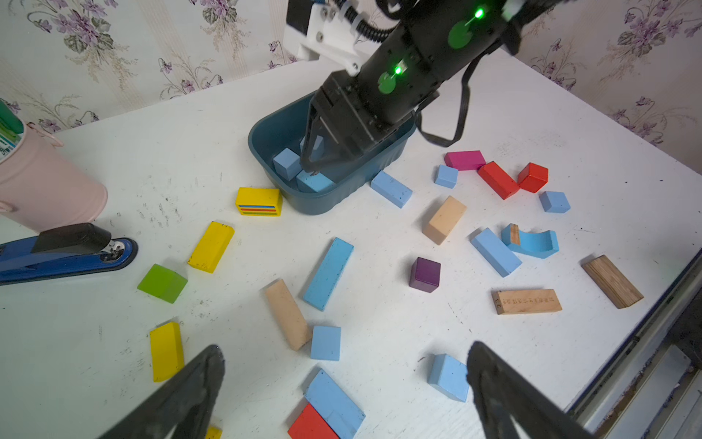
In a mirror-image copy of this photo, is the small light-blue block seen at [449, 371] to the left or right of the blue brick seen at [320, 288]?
Left.

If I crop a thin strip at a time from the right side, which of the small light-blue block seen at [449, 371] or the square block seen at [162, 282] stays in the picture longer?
The square block.

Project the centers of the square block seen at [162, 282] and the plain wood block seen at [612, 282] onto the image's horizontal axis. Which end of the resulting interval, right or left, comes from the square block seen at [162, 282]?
Left.

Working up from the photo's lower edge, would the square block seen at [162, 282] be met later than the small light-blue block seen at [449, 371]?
Yes.

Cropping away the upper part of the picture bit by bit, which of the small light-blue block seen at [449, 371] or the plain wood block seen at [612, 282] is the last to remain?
The small light-blue block.

